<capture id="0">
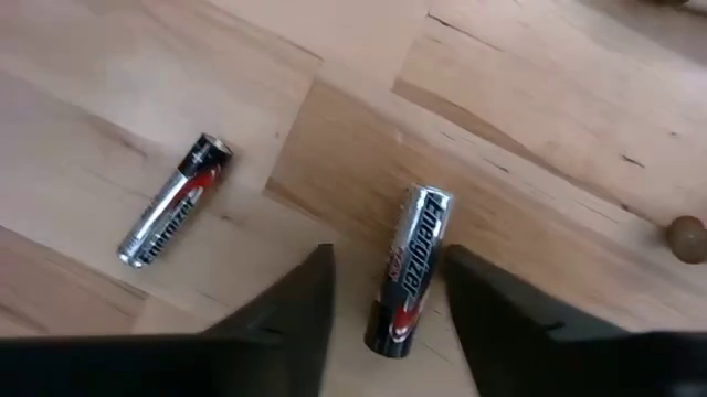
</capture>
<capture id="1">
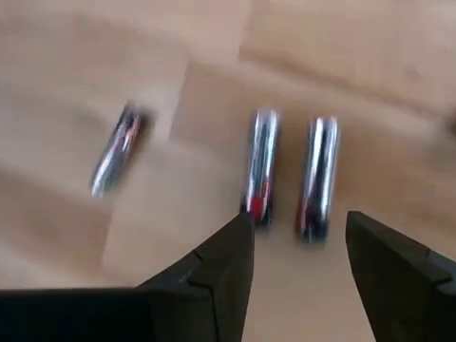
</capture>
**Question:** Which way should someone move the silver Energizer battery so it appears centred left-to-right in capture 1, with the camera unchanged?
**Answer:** left

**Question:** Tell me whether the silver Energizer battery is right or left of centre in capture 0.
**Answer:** left

